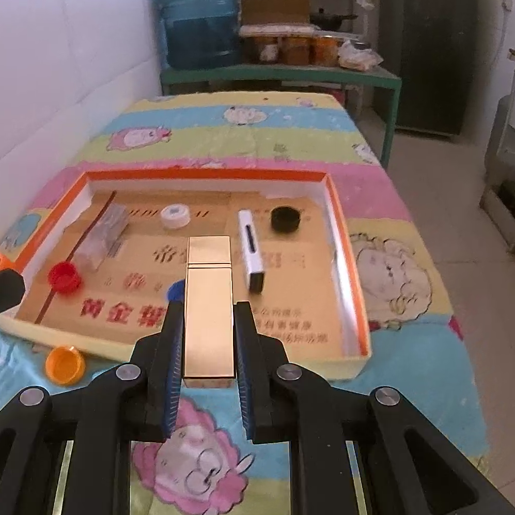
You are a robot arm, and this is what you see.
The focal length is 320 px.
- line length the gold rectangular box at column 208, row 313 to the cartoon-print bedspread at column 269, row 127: 48.1 centimeters.
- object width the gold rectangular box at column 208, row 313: 1.8 centimeters.
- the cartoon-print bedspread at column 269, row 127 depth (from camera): 53.5 centimeters.
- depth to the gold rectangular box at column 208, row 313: 11.4 centimeters.
